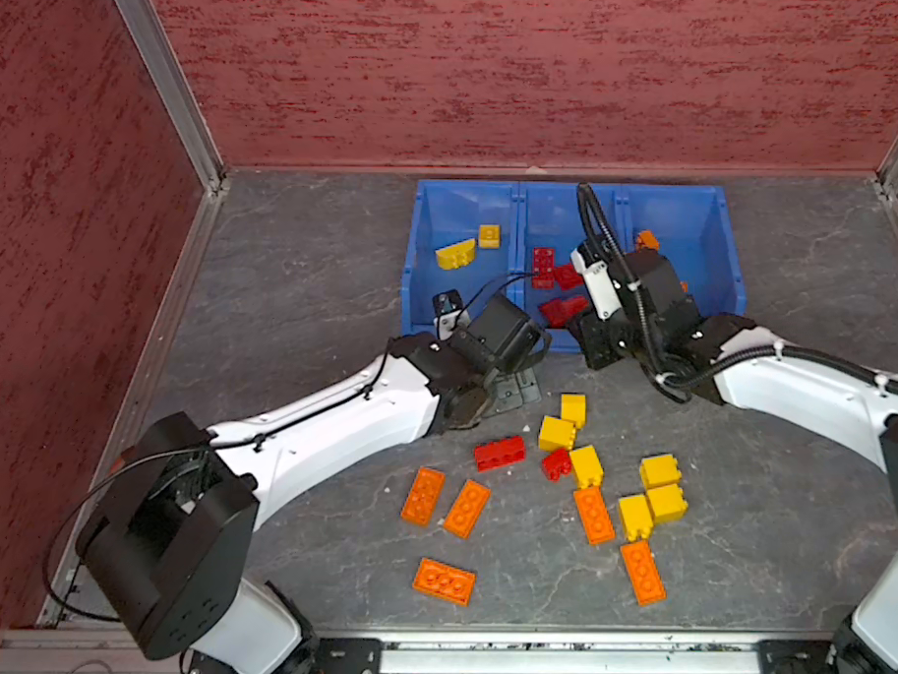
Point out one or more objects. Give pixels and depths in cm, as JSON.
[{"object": "yellow brick", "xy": [449, 258], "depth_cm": 109.5}, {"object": "yellow brick", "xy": [668, 503], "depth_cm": 85.5}, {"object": "orange brick", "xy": [593, 508], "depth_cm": 87.2}, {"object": "yellow brick", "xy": [657, 470], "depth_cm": 88.7}, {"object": "orange brick", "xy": [648, 582], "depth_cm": 81.7}, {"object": "small red brick", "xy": [559, 463], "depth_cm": 88.8}]
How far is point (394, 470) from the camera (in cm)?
91.0
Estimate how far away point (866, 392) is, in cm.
52.9
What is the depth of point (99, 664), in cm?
74.7
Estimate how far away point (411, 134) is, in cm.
121.6
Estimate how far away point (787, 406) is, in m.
0.594
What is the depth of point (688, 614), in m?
0.803
